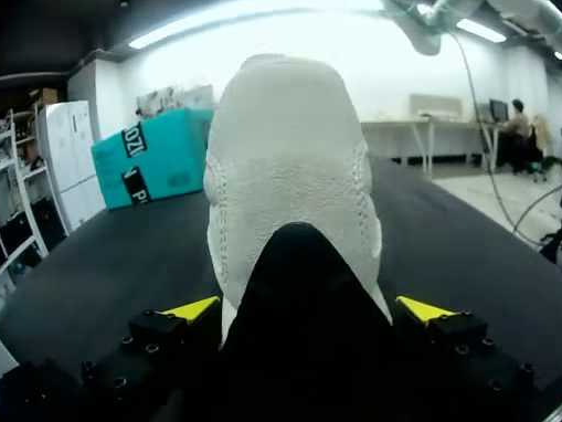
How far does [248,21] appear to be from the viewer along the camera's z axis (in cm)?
240.3

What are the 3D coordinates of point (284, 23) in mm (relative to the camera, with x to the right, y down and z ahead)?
(-47, -2528, 2410)

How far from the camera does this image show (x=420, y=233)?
17.2 centimetres

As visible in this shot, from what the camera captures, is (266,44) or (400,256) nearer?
(400,256)

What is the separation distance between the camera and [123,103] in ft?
9.21

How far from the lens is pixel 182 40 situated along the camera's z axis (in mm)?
2494

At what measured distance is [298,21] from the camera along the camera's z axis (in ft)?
7.84

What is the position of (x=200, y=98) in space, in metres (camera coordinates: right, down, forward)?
(-1.049, -1.402, 2.586)

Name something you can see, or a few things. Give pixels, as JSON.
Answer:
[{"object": "shoe", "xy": [287, 190]}]

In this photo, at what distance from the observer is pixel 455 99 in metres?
2.58

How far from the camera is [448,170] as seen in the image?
2.75 meters

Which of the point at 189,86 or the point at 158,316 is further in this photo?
the point at 189,86

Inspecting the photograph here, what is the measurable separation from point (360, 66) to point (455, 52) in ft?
5.86

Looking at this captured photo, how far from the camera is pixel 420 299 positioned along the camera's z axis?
11.0 centimetres

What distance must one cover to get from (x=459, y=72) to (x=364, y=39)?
66.05 inches

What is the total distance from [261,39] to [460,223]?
3320 millimetres

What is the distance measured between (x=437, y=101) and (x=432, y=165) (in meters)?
1.02

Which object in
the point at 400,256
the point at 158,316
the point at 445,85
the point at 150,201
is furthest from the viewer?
the point at 445,85
